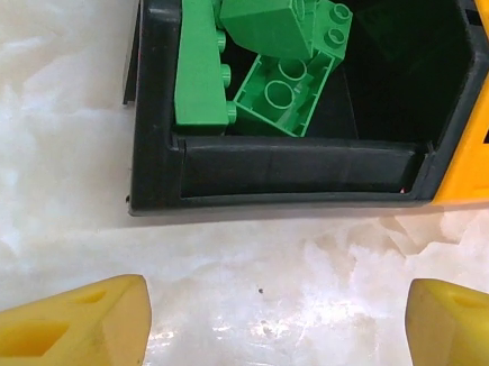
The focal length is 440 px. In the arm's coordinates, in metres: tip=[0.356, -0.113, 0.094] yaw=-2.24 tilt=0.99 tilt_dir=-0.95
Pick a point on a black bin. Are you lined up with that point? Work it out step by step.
Black bin: at (293, 166)
Going straight down, the gripper lands at: (189, 324)
Gap right in the picture ≈ 0.022 m
Gap up in the picture ≈ 0.049 m
Picture right, in the arm's axes = (cos(yaw), sin(yaw)) = (cos(-2.24), sin(-2.24)) = (-0.620, -0.784)
Picture up, in the arm's axes = (-sin(yaw), cos(yaw)) = (0.784, -0.620)
Move = gap right × picture right + gap up × picture up = 0.022 × (-0.620, -0.784) + 0.049 × (0.784, -0.620) = (0.025, -0.048) m
Target = tip + move = (0.356, -0.113) + (0.025, -0.048) = (0.381, -0.161) m
Distance to move = √(0.025² + (-0.048)²) = 0.054 m
Lined up (within 0.02 m)? 0.054 ≥ 0.02, so no
